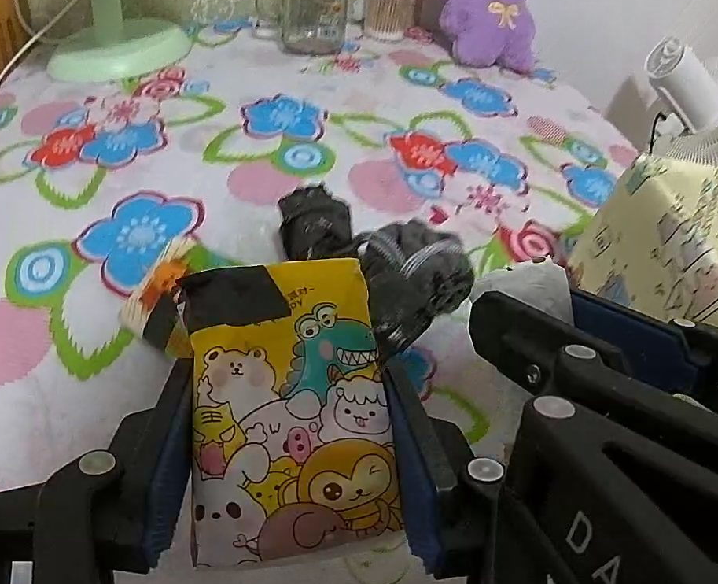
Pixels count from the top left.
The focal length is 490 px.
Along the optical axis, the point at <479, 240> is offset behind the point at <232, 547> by 23.0 cm.
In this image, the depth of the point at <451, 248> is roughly 24.8 cm.
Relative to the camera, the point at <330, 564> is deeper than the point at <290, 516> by 8.1 cm.
